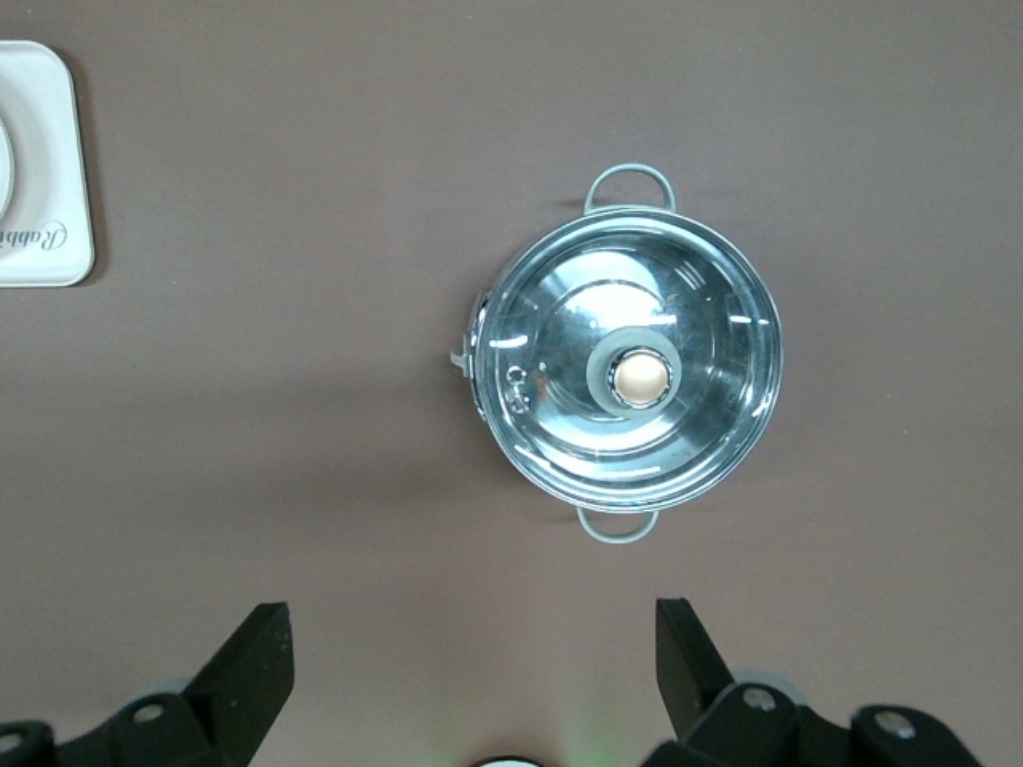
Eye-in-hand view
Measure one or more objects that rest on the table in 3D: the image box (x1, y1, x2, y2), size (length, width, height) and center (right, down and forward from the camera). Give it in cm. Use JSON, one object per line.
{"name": "silver metal pot", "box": [451, 165, 782, 543], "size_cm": [29.7, 24.7, 18.8], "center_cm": [10.7, 0.2, 52.7]}

